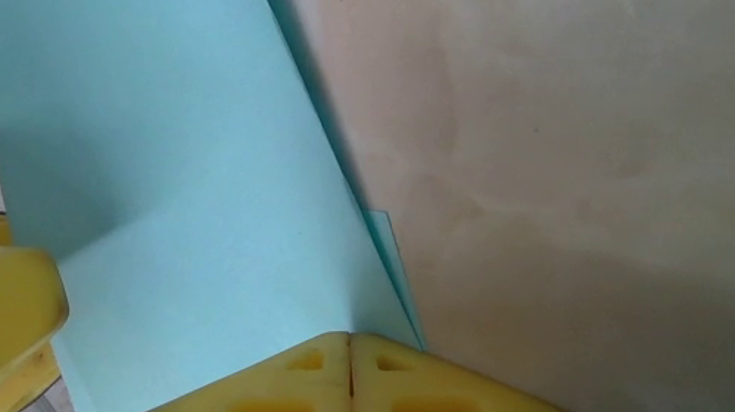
**Question:** In which lateral direction, left or right, does the paper at x=165, y=161 sit relative to the gripper?
**Answer:** Left

**Question:** distance camera the paper at x=165, y=161
A rough figure will do.
**Answer:** ~4 in

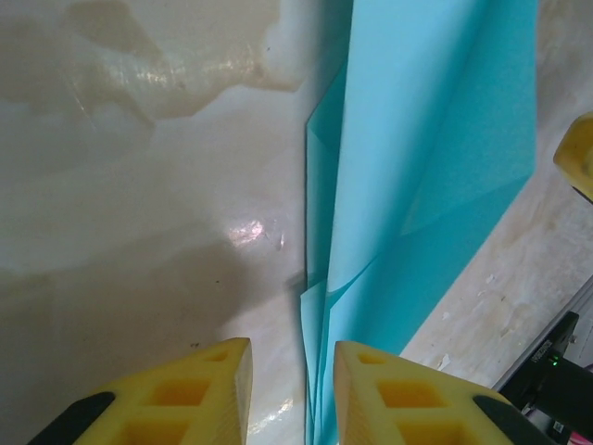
**Question:** In which lateral direction, left or right, does the white fleck at x=446, y=361 sit relative to the gripper?
**Answer:** Right

**Question:** distance camera the paper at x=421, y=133
A rough figure will do.
**Answer:** ~5 in

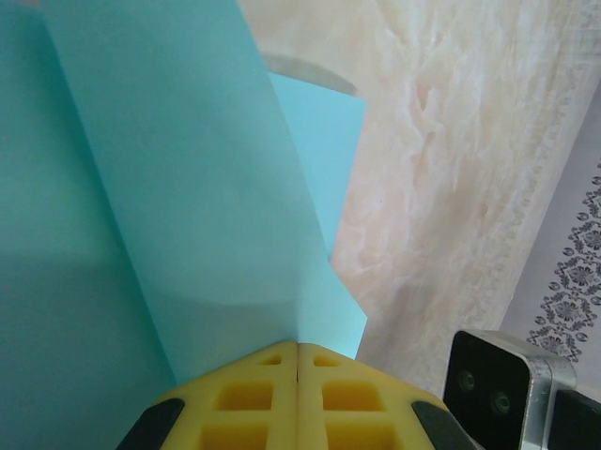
**Question:** In which lateral direction, left or right, does the thin turquoise-blue paper sheet at x=197, y=159 sit relative to the gripper?
**Answer:** Left

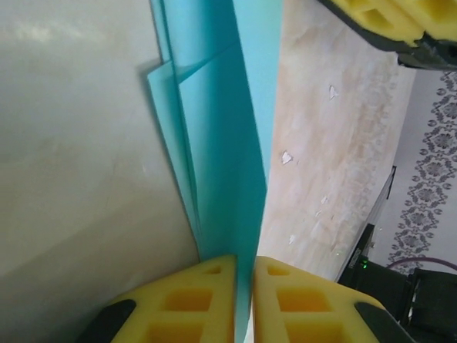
**Question:** In which lateral direction, left or right, does the white fleck at x=287, y=158 sit relative to the gripper?
**Answer:** Right

